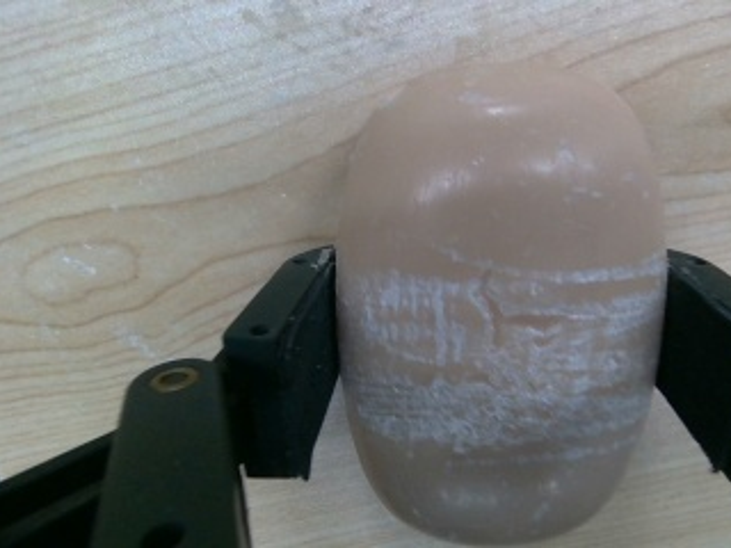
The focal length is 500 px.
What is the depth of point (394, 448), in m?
0.076
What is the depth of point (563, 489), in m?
0.077
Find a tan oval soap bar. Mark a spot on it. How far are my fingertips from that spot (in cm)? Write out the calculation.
Where the fingertips would meet: at (483, 307), depth ≈ 11.4 cm
Tan oval soap bar: at (503, 252), depth ≈ 6.6 cm
Ahead = object depth − fingertip depth = 6.6 − 11.4 = -4.8 cm
Right of the fingertips ≈ -0.1 cm
Down from the fingertips ≈ -1.0 cm
Straight-line distance = √(ahead² + right² + down²) = √((-4.8)² + (-0.1)² + (-1.0)²) = 4.9 cm
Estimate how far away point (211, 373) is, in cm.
6.6
